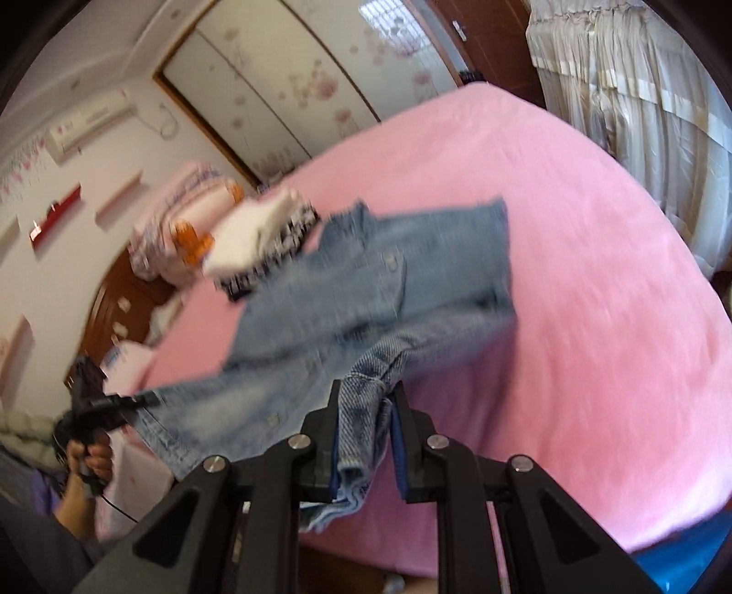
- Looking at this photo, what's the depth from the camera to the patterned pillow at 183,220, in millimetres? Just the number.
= 1158
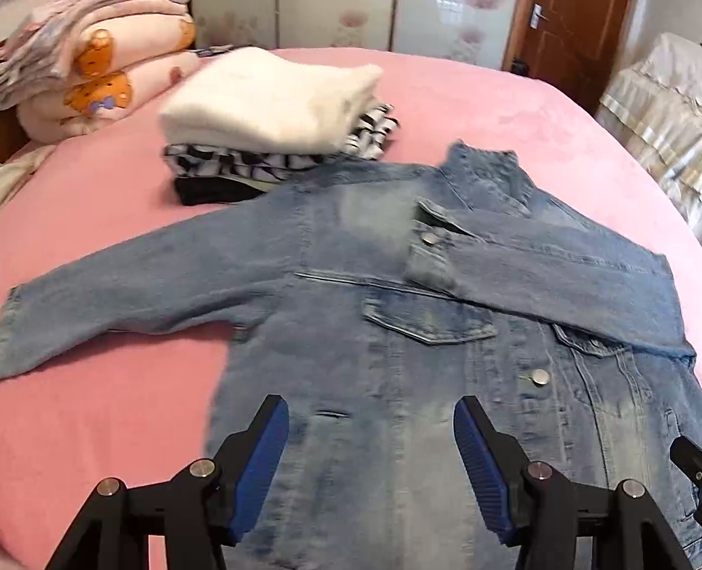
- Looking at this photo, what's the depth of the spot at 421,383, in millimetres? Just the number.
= 265
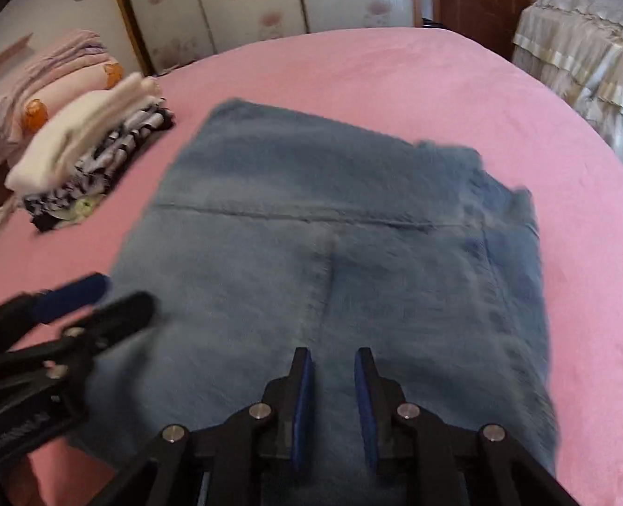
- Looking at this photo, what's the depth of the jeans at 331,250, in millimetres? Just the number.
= 156
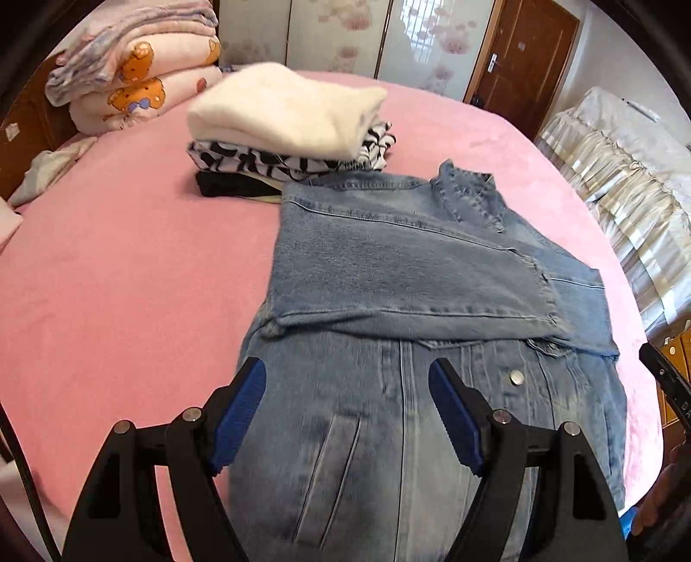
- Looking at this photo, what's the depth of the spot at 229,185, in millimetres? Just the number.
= 354
